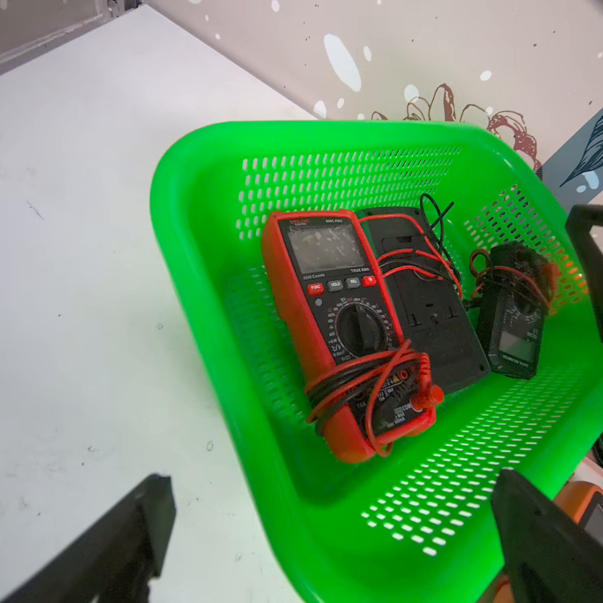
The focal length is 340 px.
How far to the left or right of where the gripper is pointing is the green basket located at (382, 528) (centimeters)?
right by 2.6
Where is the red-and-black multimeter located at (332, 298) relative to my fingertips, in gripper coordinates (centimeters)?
left by 0.2, down by 2.1, forward by 14.7
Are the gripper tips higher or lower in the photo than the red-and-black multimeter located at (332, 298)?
Lower.
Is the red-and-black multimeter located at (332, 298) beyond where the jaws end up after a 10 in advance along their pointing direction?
No.
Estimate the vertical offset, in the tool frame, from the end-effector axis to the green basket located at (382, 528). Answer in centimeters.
down by 10.2
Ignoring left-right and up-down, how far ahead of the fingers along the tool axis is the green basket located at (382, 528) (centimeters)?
4.8
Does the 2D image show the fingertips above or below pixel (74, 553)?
Above.
